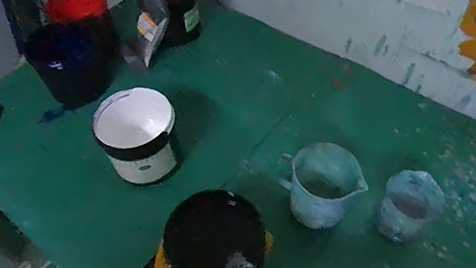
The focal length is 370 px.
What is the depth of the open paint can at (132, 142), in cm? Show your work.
Endpoints: (137, 86), (137, 185)
Actual size ~ 16.4 cm
Size in pixels = 185 - 86 = 99 px
Distance = focal length * actual size / size in pixels = 370 * 16.4 / 99 = 61.3 cm
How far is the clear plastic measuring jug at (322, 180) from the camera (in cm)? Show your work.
Endpoints: (302, 148), (335, 224)
Actual size ~ 13.0 cm
Size in pixels = sqrt((335 - 302)**2 + (224 - 148)**2) = 83 px
Distance = focal length * actual size / size in pixels = 370 * 13.0 / 83 = 58.0 cm
